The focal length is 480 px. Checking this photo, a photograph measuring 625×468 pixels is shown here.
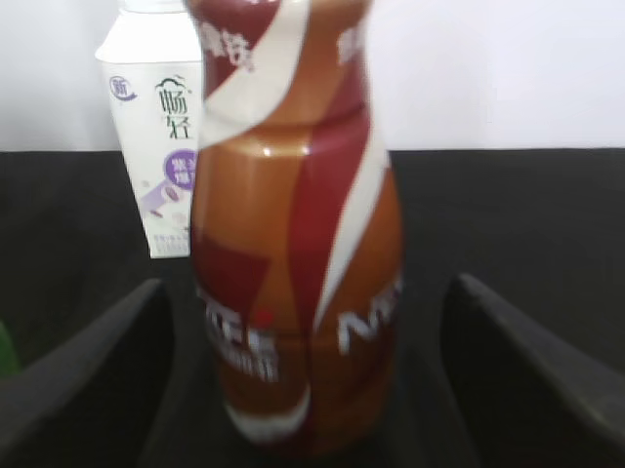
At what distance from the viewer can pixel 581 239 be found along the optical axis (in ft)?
0.703

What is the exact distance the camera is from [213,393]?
161 mm

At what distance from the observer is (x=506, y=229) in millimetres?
223

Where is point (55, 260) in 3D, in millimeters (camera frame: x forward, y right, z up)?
(218, -117, -20)

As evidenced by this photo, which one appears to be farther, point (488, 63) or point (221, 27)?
point (488, 63)

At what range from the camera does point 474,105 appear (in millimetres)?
294

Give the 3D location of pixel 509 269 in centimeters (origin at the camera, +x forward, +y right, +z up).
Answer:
(20.1, 8.1, -2.2)

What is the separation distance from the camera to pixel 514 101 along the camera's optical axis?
0.291 m

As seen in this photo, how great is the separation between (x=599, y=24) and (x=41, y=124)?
33.9 cm

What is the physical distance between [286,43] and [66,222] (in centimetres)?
20.2

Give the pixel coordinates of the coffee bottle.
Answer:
(292, 254)

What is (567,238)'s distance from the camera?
0.707 ft

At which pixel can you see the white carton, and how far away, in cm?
[156, 136], 18.6 cm

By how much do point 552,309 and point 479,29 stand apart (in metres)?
0.164

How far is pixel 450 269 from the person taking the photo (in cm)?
20.4

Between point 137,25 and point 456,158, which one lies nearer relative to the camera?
point 137,25

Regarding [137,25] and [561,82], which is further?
[561,82]

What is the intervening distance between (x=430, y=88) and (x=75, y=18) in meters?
0.208

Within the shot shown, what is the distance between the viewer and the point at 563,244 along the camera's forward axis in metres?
0.212
